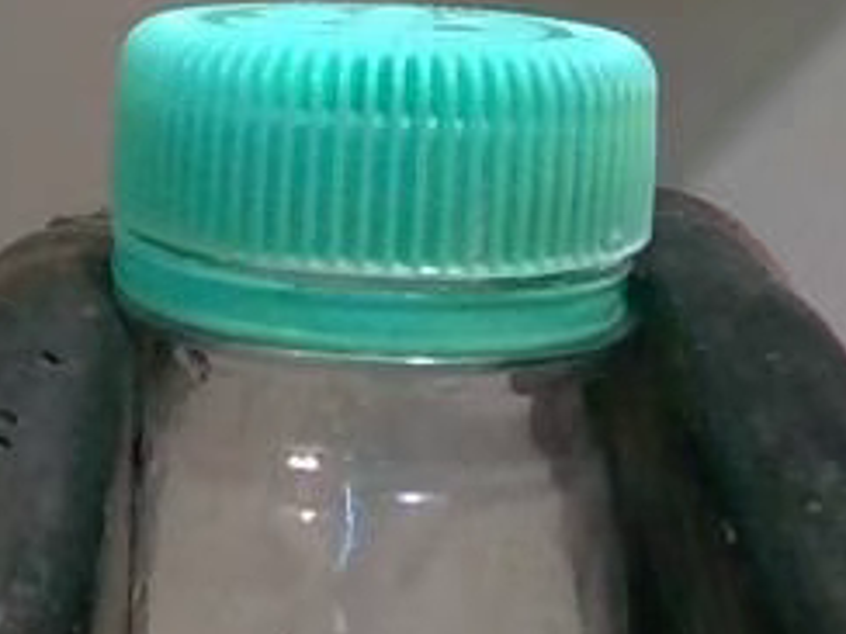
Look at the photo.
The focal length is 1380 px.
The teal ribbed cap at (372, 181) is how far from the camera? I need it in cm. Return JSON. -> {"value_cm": 7.3}
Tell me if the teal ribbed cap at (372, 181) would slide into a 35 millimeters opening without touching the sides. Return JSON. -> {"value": true}
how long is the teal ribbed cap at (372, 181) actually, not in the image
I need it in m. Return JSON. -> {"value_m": 0.031}
